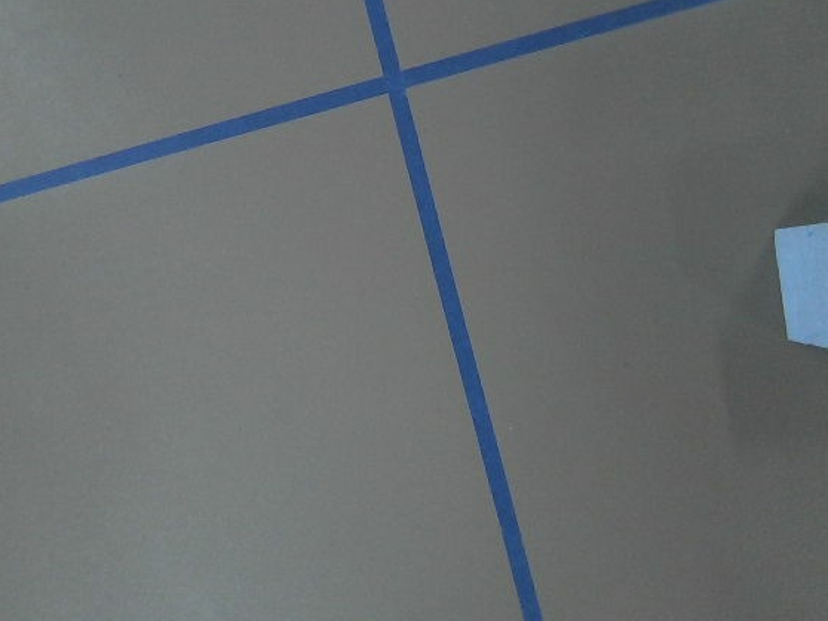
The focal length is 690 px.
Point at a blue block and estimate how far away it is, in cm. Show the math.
Pixel: (800, 245)
Edge pixels: (801, 226), (801, 342)
Apparent size = 342 - 226 = 116 px
True size: about 6.2 cm
Depth = focal length * true size / apparent size = 690 * 6.2 / 116 = 36.9 cm
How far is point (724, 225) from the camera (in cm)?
37.9
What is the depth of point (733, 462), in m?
0.38
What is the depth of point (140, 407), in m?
0.41
